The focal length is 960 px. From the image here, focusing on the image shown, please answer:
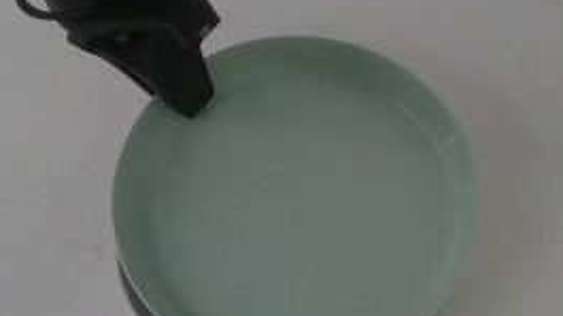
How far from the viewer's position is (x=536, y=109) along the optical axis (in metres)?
0.573

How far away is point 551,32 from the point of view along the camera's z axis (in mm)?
609

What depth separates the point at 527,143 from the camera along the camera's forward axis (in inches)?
21.99

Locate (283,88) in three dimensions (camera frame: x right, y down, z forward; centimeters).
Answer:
(0.1, -4.3, 59.3)

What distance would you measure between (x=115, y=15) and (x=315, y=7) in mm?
223

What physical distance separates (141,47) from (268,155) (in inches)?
4.86

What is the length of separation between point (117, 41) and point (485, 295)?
0.742 ft

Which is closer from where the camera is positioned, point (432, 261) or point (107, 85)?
point (432, 261)

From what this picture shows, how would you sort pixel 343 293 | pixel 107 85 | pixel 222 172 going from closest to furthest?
1. pixel 343 293
2. pixel 222 172
3. pixel 107 85

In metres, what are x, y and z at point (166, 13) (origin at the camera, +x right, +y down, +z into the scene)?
(-0.055, -0.069, 0.457)

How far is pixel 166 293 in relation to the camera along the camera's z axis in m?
0.503

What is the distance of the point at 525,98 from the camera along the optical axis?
579 millimetres

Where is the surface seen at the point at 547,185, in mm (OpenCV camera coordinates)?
(145, 15, 540)

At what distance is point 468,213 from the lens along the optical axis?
51.7cm

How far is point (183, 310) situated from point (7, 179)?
0.493ft

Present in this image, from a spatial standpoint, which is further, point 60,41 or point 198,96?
point 60,41

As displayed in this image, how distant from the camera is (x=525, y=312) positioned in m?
0.492

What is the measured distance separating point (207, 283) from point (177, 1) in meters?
0.151

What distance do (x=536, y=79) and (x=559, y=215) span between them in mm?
98

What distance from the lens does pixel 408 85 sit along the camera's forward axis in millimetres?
567

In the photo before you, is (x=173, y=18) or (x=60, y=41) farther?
(x=60, y=41)

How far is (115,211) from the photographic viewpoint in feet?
1.655

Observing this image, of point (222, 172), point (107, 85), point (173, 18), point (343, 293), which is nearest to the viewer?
point (173, 18)
